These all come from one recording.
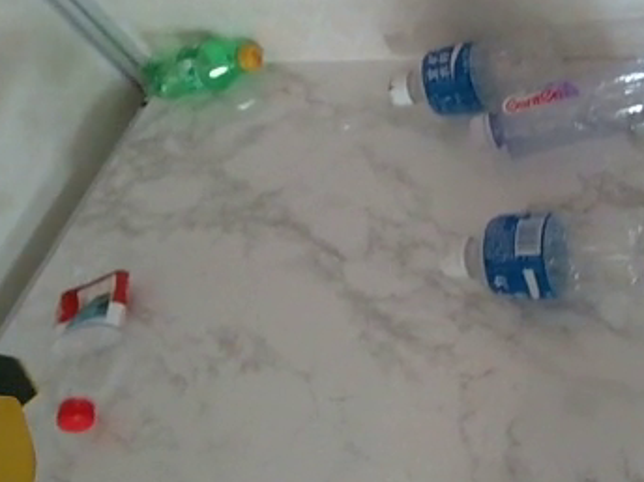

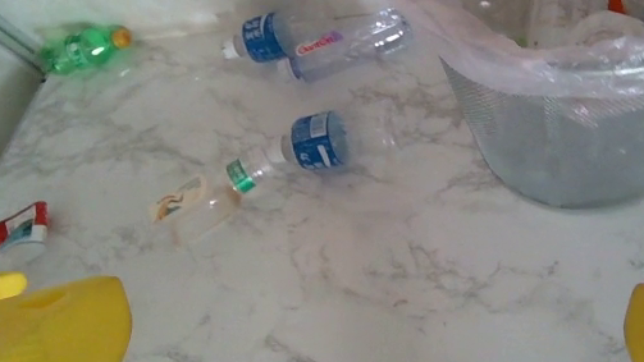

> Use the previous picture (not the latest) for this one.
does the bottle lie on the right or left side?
left
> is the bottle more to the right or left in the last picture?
left
